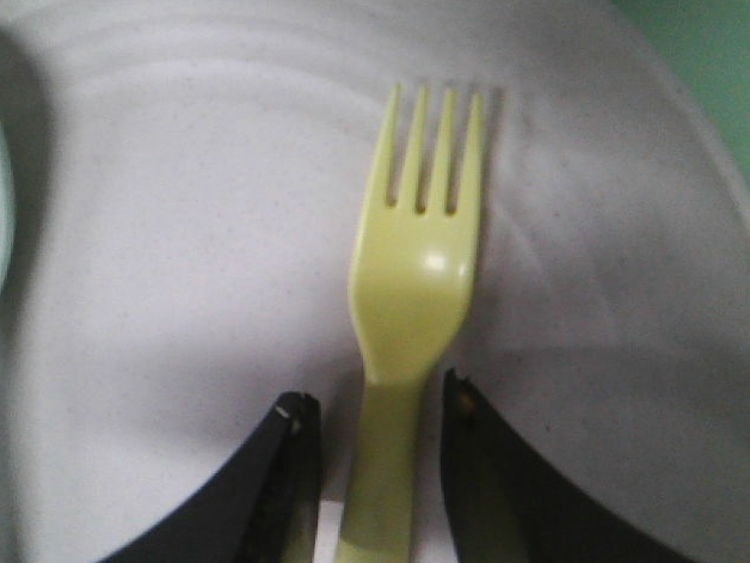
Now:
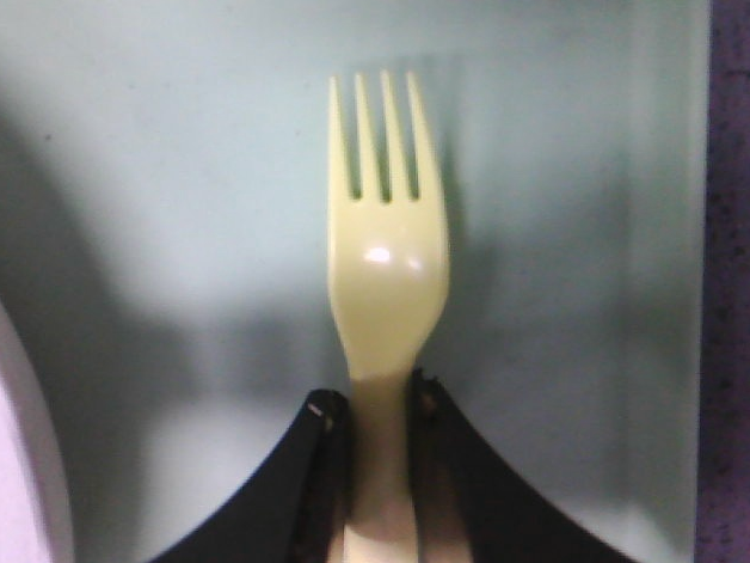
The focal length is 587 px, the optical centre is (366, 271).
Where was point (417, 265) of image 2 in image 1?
moved
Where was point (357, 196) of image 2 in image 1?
moved
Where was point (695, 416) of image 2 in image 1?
out of view
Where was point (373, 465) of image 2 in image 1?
moved
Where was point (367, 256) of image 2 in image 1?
moved
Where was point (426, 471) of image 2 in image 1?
on the gripper
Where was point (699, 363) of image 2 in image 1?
out of view
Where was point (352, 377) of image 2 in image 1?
moved
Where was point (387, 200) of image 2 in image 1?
moved
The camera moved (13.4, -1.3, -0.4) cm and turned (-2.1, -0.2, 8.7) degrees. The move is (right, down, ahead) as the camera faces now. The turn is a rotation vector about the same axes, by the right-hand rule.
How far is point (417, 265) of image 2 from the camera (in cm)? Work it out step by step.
In image 1: it moved, so can't triangulate
Depth by eye ≈ 11.2 cm
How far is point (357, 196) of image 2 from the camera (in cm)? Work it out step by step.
In image 1: it moved, so can't triangulate
Depth by eye ≈ 12.0 cm
